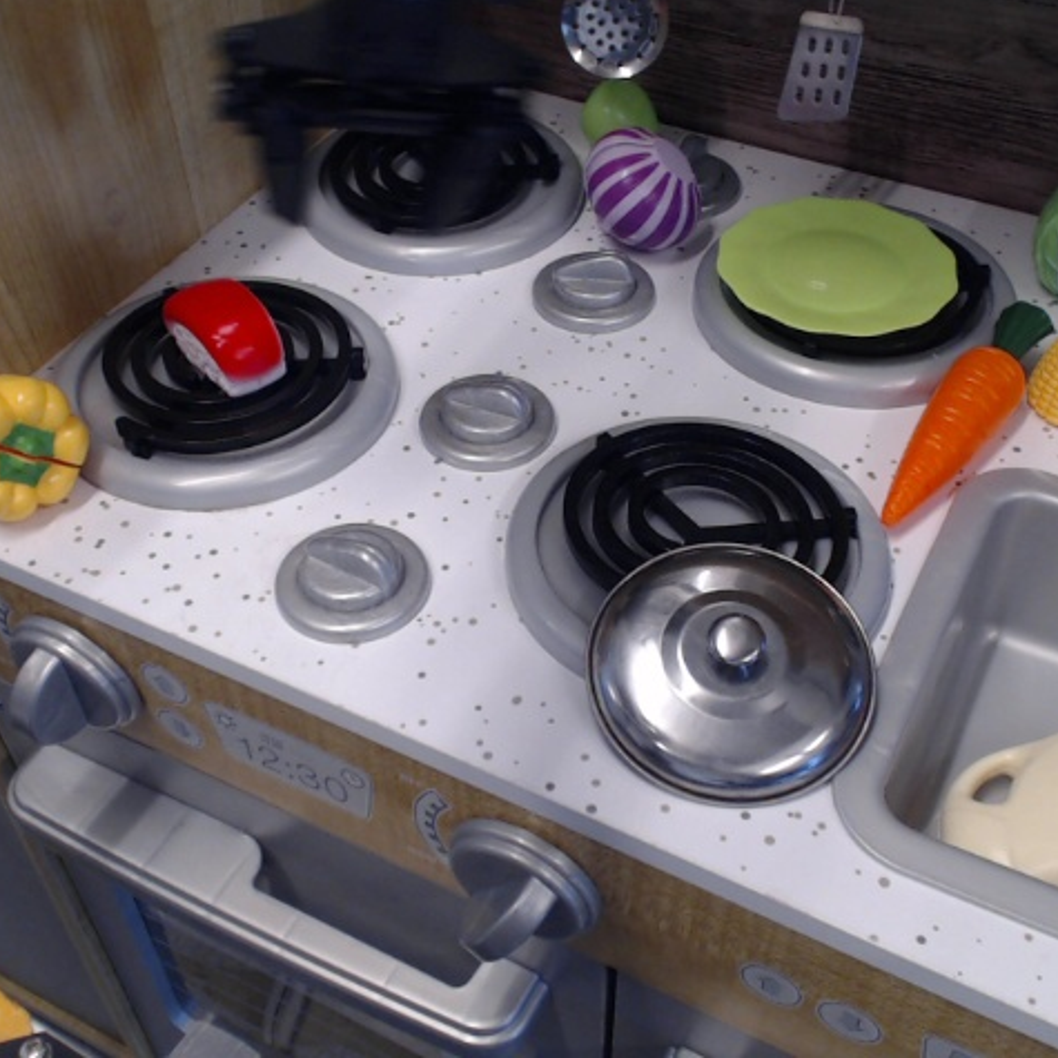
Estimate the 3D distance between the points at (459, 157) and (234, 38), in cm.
8.8
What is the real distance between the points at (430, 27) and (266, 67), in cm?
5.6
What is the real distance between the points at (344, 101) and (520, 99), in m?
0.06
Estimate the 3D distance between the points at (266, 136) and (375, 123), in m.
0.04
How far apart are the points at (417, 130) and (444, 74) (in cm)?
3.1
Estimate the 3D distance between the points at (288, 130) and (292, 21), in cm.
3.2
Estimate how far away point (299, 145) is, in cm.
41.7
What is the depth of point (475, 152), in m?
0.44
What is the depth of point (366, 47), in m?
0.39
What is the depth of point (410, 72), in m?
0.40
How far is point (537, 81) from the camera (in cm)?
42.2
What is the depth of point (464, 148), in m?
0.45
